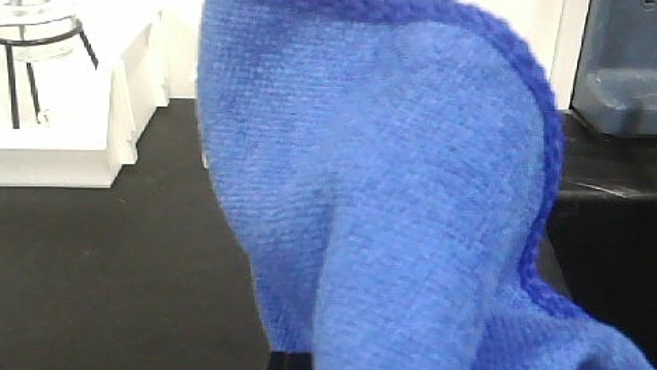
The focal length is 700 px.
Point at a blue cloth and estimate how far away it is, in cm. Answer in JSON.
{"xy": [380, 125], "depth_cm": 9.8}
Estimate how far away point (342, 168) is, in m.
0.098
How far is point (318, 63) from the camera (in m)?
0.105
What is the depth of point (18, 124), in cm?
66.2
